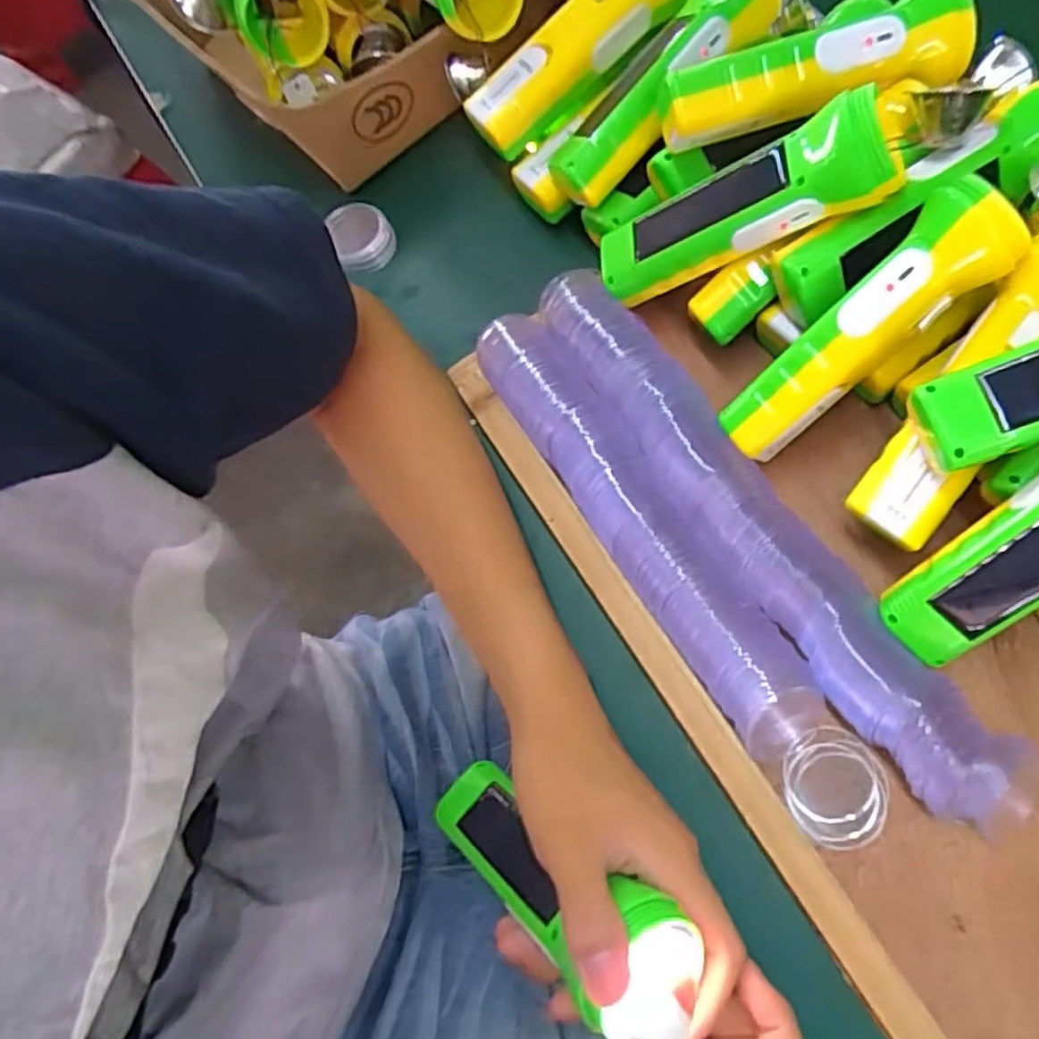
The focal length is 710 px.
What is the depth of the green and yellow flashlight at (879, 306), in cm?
35.8
